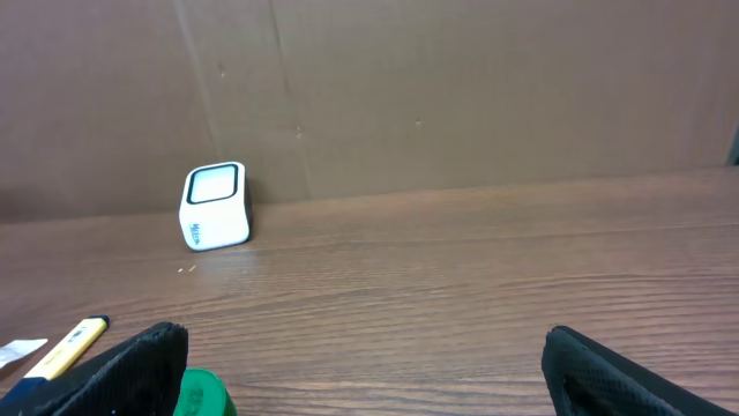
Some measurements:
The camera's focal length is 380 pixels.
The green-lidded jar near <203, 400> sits 16.0 cm from the gripper's fingertips.
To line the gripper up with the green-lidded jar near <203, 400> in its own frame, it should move 9.0 cm left and 11.2 cm down.
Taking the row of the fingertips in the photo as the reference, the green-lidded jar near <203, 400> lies below it.
